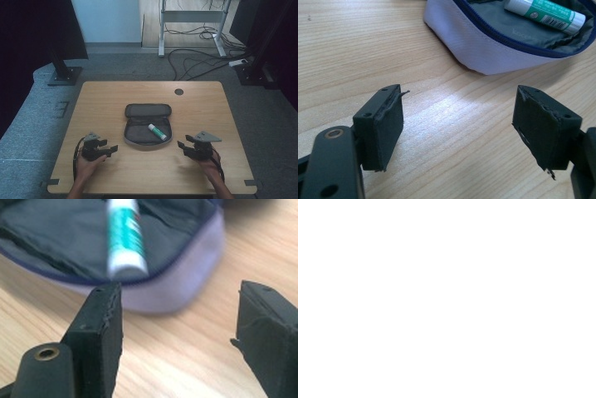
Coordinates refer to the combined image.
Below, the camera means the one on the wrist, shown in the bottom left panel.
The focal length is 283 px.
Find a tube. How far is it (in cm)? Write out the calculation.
Location: (125, 237)
Edge pixels: (108, 235), (142, 235)
Span in pixels = 142 - 108 = 34 px
Actual span ≈ 2.4 cm
Depth = focal length * actual span / span in pixels = 283 * 2.4 / 34 = 20.0 cm
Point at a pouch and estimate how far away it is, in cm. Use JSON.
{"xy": [185, 276], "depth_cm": 17.7}
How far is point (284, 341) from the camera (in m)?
0.073
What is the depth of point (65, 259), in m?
0.221
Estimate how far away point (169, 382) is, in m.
0.159
